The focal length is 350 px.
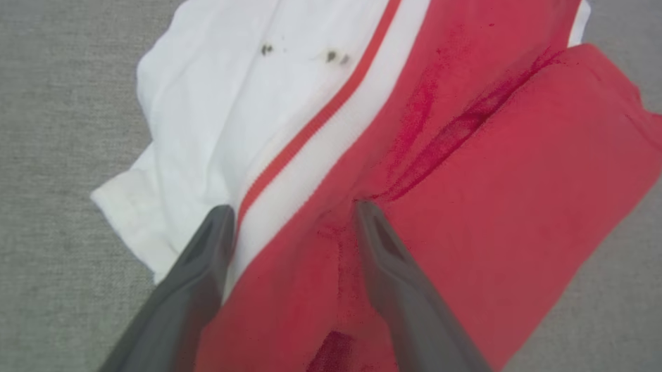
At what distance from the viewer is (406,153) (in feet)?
0.37

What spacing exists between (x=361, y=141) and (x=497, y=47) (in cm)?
6.2

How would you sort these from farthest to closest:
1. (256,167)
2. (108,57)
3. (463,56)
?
1. (108,57)
2. (463,56)
3. (256,167)

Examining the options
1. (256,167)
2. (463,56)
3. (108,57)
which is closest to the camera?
(256,167)

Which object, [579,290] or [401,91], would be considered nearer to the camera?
[401,91]

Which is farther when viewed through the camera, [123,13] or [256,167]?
[123,13]

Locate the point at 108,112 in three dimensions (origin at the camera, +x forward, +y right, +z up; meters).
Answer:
(0.139, -0.093, 0.031)

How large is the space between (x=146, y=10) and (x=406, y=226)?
0.16 m

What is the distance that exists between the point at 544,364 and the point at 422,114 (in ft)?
0.40

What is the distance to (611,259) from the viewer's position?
6.62 inches

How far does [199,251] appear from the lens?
0.08 meters

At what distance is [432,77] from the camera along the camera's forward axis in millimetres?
114

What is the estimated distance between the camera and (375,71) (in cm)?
10.4

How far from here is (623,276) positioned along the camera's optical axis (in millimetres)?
167

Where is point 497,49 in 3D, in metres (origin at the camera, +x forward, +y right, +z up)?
(0.119, 0.056, 0.046)

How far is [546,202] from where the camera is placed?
0.414ft

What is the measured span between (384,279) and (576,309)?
129 millimetres

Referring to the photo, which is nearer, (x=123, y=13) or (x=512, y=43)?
(x=512, y=43)

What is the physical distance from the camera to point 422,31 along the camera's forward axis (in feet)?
0.36

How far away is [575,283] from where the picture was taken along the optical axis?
0.525 feet

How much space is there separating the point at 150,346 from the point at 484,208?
0.341ft

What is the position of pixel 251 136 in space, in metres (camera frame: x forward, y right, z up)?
(0.099, -0.023, 0.014)

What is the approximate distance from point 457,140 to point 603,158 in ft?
0.21
